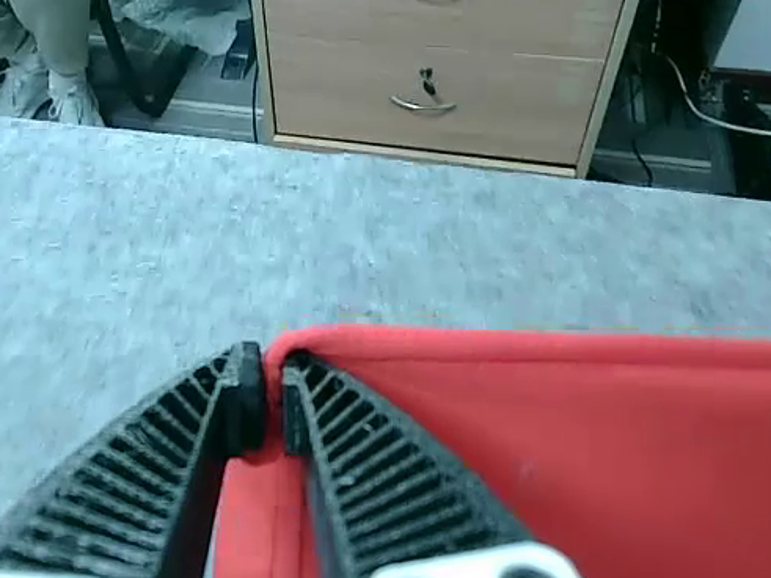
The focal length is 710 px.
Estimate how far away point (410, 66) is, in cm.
103.1
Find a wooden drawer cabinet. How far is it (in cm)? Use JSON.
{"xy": [446, 19], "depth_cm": 96.4}
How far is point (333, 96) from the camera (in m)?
1.10
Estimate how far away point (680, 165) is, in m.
1.20
